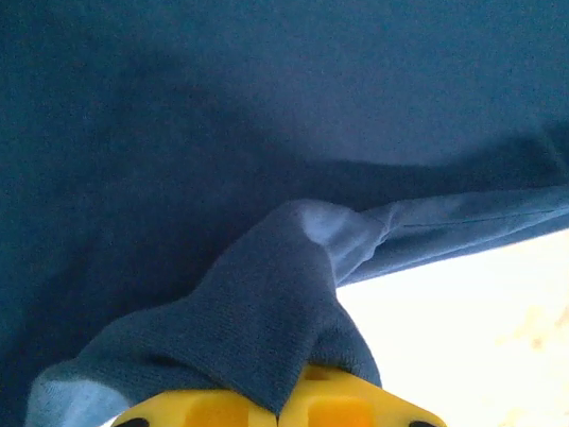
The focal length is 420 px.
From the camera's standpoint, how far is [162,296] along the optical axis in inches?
8.45

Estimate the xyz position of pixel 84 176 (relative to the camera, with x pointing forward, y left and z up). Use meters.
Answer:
(0.191, 0.093, 0.017)

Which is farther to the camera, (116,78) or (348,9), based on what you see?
(348,9)

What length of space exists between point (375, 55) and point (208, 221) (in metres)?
0.143

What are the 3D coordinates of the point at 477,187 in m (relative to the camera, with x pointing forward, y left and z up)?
(0.310, -0.142, 0.019)

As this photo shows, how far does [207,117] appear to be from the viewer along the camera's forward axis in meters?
0.213

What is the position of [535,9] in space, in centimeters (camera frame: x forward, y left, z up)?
(31.2, -18.5, 15.0)

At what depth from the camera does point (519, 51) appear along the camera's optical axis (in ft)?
1.024

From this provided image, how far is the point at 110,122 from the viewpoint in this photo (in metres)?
0.193

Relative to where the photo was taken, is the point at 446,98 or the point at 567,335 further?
the point at 567,335

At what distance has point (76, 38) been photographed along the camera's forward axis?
181mm

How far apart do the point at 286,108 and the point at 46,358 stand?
17.7 cm

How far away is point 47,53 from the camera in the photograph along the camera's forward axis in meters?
0.177

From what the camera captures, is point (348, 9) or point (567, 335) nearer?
point (348, 9)

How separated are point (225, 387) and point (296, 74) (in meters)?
0.195

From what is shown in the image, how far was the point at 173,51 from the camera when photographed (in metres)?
0.200

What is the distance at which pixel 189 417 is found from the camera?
6.7 cm

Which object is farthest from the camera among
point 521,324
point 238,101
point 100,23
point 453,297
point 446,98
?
point 521,324

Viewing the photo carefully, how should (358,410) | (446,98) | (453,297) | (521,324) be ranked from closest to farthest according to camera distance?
(358,410) → (446,98) → (453,297) → (521,324)

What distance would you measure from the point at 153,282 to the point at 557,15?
1.154ft

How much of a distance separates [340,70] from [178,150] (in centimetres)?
10.7

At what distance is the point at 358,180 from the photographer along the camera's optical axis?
0.861 ft

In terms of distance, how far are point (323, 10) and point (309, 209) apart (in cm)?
11.2
